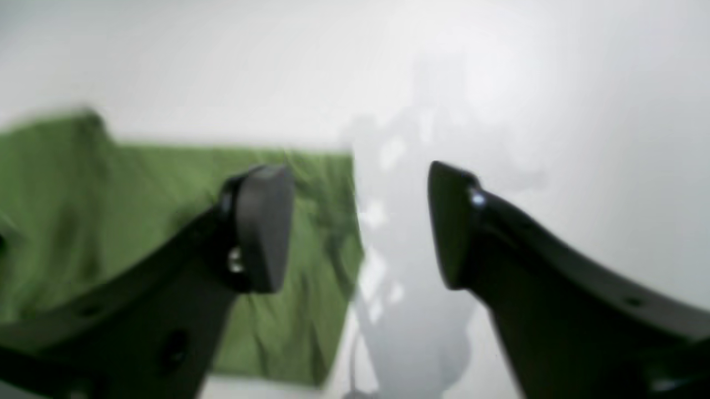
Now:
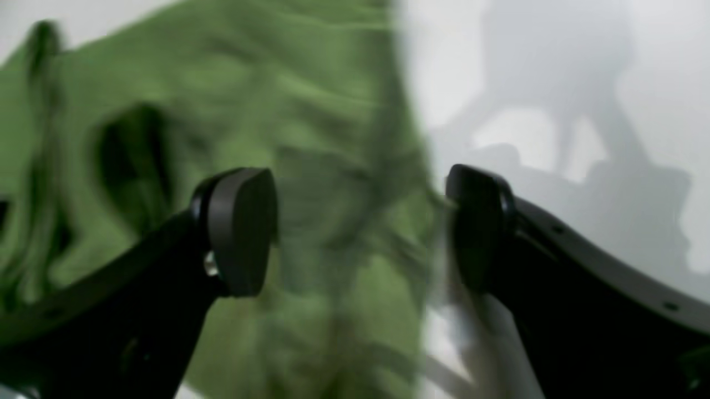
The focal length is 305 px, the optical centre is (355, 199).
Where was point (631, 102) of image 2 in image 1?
[428, 246]
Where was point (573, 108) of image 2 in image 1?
[408, 247]
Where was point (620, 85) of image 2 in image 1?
[424, 239]
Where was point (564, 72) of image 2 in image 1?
[405, 232]
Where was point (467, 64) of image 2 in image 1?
[368, 224]
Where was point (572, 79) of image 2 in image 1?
[408, 235]
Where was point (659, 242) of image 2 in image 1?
[441, 302]
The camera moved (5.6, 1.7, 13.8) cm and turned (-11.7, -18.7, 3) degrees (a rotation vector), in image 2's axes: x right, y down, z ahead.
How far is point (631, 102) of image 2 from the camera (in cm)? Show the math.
Same point in image 1: (428, 246)
Lens distortion: small
Without the rotation = (428, 246) rotated by (11.7, 18.7, -3) degrees = (547, 178)
Disparity in x = 547 - 631 = -84 px
Pixels from centre = 547 - 355 = 192 px
Depth = (focal length * move right - pixels from centre * move ahead) / disparity = (305 * 5.6 - 192 * 13.8) / (-84) = (1708 - 2649.6) / (-84) = -941.6 / (-84) = 11.2 cm
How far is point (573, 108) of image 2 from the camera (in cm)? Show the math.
Same point in image 1: (408, 247)
Lens distortion: small
Without the rotation = (408, 247) rotated by (11.7, 18.7, -3) degrees = (521, 180)
Disparity in y = 180 - 108 = 72 px
Pixels from centre = 180 - 199 = -19 px
Depth = (focal length * move down - pixels from centre * move ahead) / disparity = (305 * 1.7 - (-19) * 13.8) / 72 = (518.5 - (-262.2)) / 72 = 780.7 / 72 = 10.8 cm
